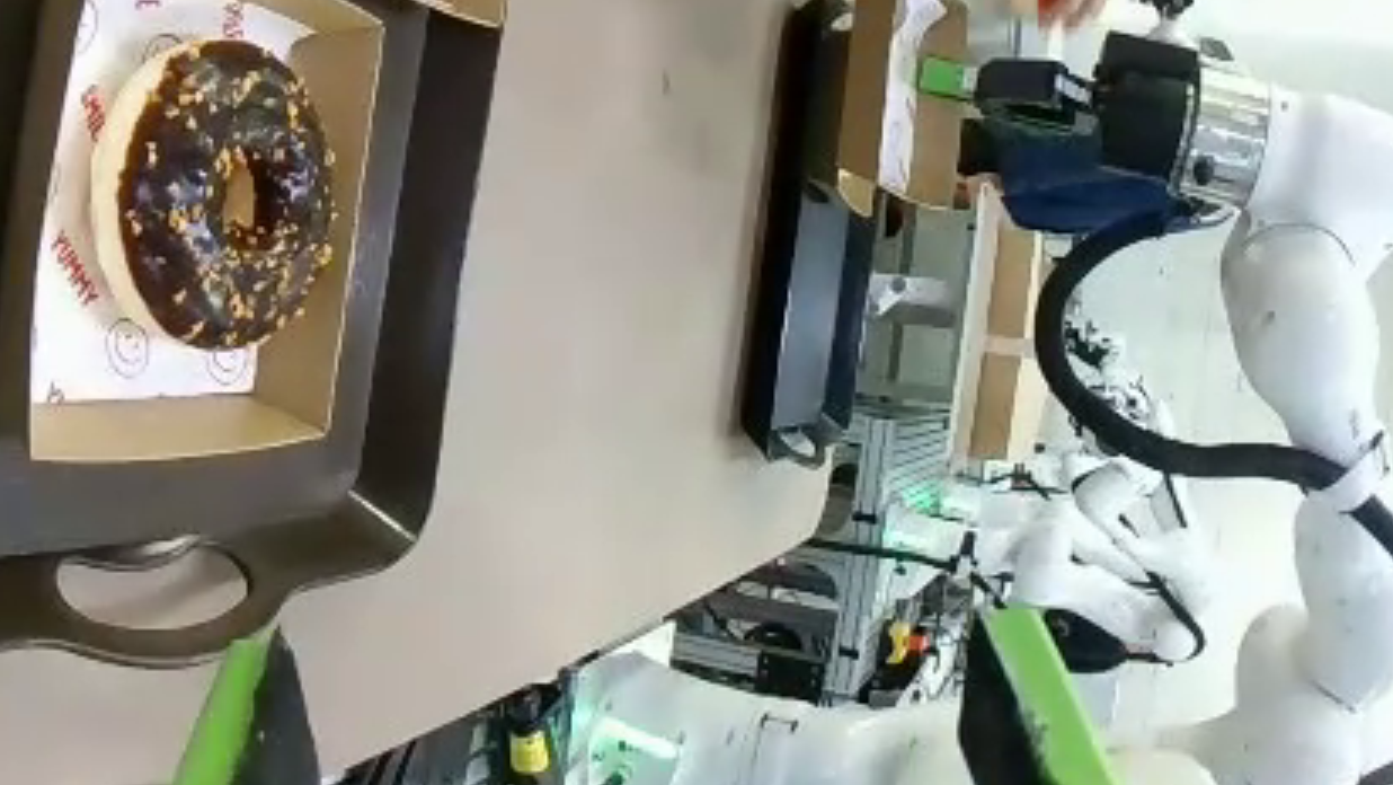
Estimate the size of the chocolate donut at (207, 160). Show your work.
Physical size ≈ 9.0 cm
Edges: (213, 42), (213, 346)
Apparent size = 346 - 42 = 304 px
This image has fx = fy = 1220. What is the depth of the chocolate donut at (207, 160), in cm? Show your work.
Distance = focal length · physical size / apparent size = 1220 · 9.0 / 304 = 36.1 cm
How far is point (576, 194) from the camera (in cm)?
66.3
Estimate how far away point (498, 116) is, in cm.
57.6
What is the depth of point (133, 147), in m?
0.319
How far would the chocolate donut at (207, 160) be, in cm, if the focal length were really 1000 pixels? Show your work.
Distance = focal length · physical size / apparent size = 1000 · 9.0 / 304 = 29.6 cm
